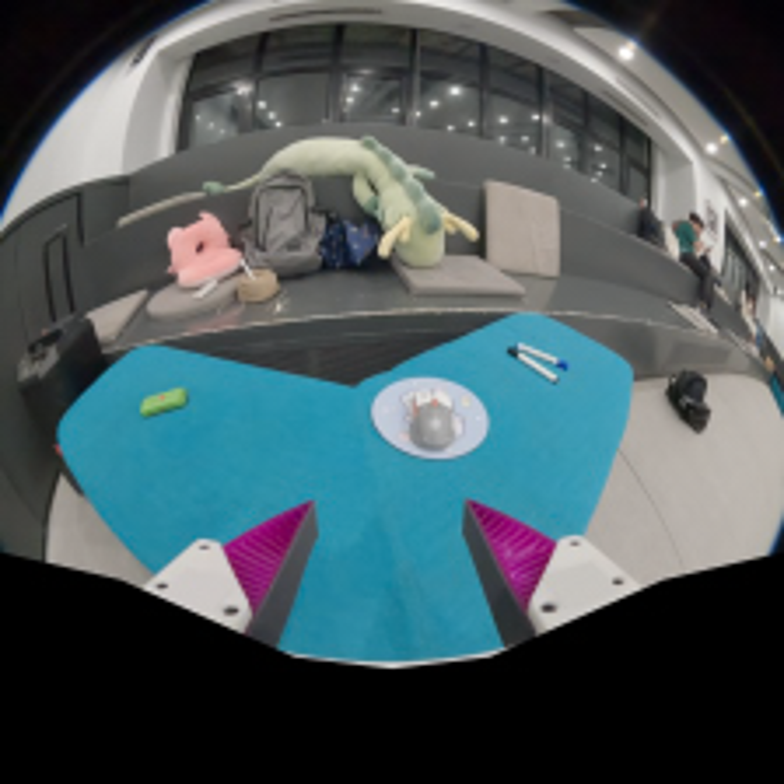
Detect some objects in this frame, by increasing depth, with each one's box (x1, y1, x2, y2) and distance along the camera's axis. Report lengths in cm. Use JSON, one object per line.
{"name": "gray ball", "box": [410, 402, 455, 452], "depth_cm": 45.4}
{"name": "green eraser", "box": [140, 388, 189, 416], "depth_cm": 48.3}
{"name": "light blue plate", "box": [371, 378, 490, 458], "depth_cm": 52.1}
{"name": "gray cushion", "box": [147, 276, 238, 322], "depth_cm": 84.4}
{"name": "pink plush toy", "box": [168, 214, 242, 287], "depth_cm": 97.6}
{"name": "green dragon plush toy", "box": [119, 136, 480, 266], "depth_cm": 97.8}
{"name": "gray backpack", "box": [238, 172, 326, 276], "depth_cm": 99.0}
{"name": "dark blue bag", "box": [318, 214, 382, 270], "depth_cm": 110.7}
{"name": "gray cushion", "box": [392, 256, 525, 298], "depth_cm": 110.8}
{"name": "gray cushion", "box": [483, 182, 560, 276], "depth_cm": 126.0}

